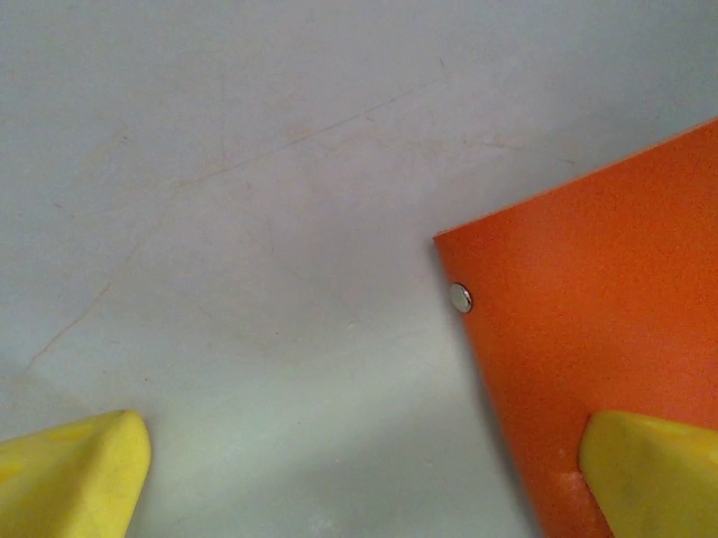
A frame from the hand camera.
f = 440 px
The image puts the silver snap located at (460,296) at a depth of 3.5 inches.
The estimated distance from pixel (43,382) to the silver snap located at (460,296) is 3.6 inches.
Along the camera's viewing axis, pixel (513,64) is 3.8 inches out.
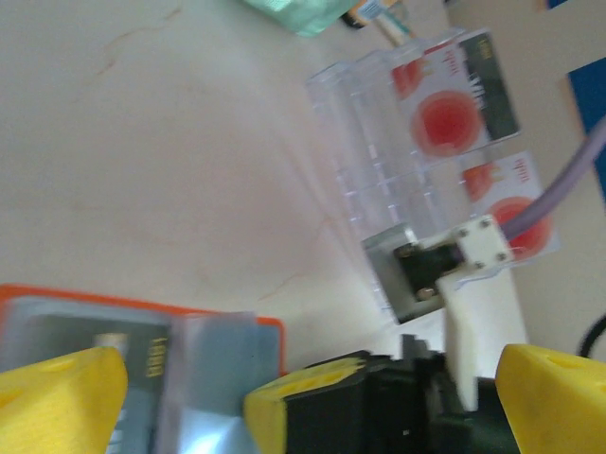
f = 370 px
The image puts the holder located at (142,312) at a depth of 6.7 inches.
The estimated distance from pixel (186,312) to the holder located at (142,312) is 0.9 inches.
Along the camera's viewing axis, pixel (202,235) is 7.9 inches out.
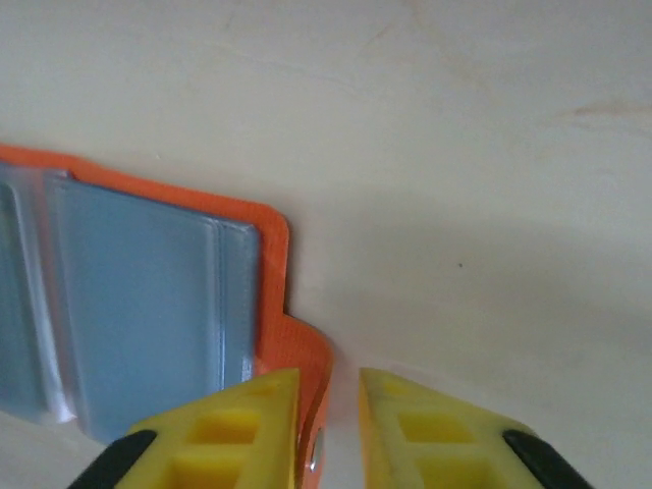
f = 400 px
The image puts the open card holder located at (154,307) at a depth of 4.4 inches.
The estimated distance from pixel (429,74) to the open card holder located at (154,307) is 3.6 inches.
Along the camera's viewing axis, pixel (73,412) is 5.6 inches out.
